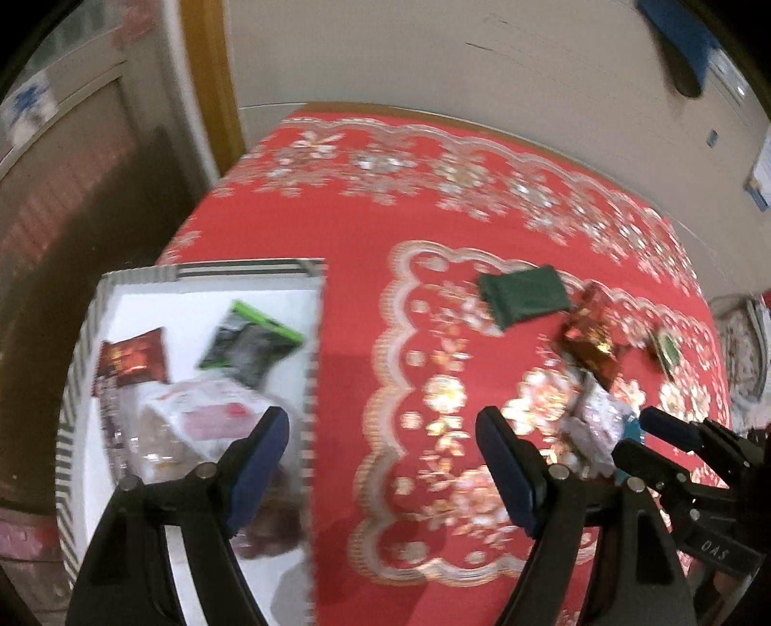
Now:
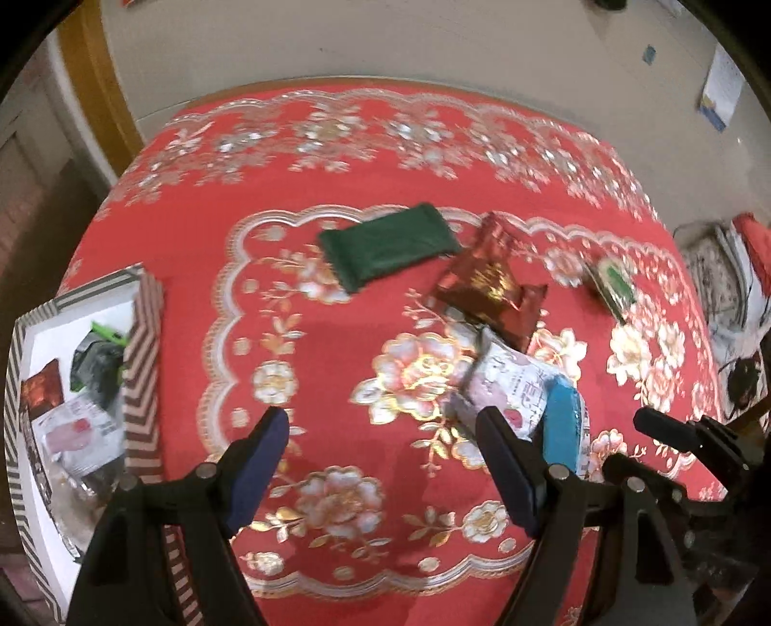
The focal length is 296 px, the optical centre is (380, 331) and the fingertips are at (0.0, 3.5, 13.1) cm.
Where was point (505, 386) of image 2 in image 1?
[602, 415]
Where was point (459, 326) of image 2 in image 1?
[571, 367]
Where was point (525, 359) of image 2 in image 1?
[612, 398]
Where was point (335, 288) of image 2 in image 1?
[490, 323]
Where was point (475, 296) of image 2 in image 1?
[590, 348]
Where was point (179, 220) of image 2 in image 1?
[330, 224]
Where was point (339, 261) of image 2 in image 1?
[496, 302]
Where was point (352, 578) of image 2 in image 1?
[480, 562]
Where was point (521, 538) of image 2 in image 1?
[593, 532]
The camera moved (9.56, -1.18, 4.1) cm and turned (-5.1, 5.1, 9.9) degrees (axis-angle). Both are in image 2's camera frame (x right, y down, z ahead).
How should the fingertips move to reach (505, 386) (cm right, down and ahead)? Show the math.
Same point in image 1: (602, 415)
Lens distortion: too large to triangulate
Depth by eye ≈ 15.9 cm
Right of the camera ≈ 7.2 cm
Down from the camera ≈ 3.2 cm
Offset = (right, down, depth) - fingertips = (7.2, 3.2, 15.9) - (0.0, 3.5, 13.1) = (7.2, -0.3, 2.8) cm
Between the fingers? no
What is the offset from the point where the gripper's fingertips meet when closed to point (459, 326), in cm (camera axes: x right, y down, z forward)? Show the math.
Same point in image 1: (571, 367)
Lens distortion: too large to triangulate
Depth by eye ≈ 19.2 cm
Right of the camera = (x - centre x) * depth / focal length = (459 - 380) * 19.2 / 296 = 5.1 cm
Down from the camera = (y - centre y) * depth / focal length = (326 - 331) * 19.2 / 296 = -0.3 cm
Offset = (right, down, depth) - fingertips = (5.1, -0.3, 19.2) - (0.0, 3.5, 13.1) = (5.1, -3.8, 6.1) cm
Between the fingers? no
